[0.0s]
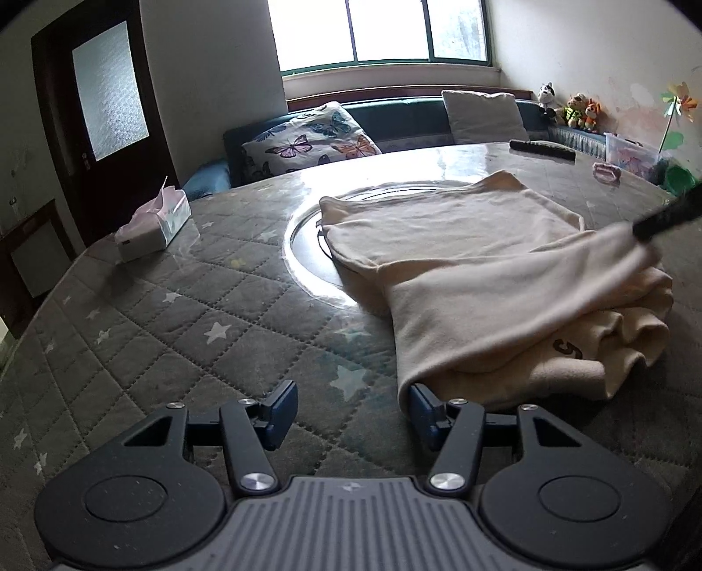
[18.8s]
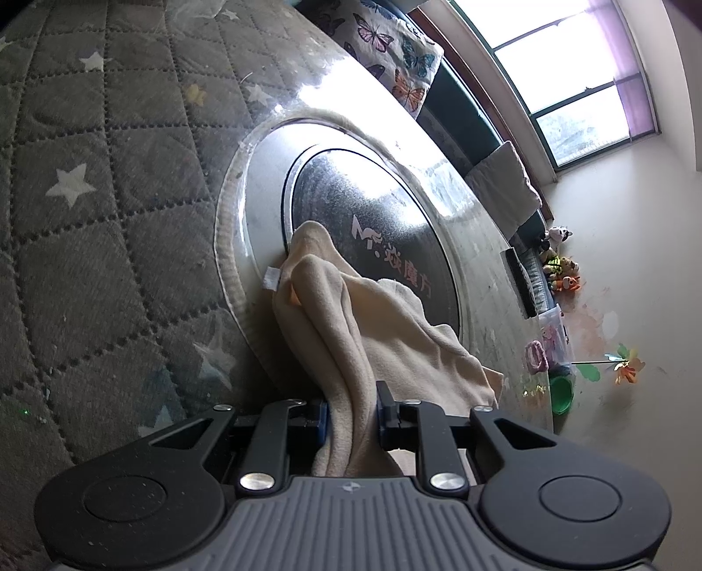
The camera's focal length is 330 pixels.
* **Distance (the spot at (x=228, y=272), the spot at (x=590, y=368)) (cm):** 212.4
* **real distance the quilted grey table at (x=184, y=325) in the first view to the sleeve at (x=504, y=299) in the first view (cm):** 24.9
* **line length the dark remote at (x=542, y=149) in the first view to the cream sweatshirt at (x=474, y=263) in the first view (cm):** 59.8
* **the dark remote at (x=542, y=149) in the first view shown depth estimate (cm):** 59.0
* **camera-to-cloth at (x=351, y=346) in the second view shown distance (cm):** 13.6
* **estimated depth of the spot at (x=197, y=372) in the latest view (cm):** 12.5
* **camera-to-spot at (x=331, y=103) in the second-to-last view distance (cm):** 155.6
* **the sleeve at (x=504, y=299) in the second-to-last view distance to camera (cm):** 19.0
